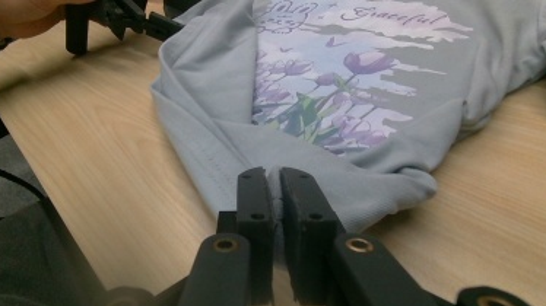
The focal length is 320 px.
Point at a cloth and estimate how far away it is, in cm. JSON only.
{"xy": [440, 54], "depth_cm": 21.7}
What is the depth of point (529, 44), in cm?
18.8
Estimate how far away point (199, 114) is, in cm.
20.7
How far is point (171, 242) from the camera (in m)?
0.162
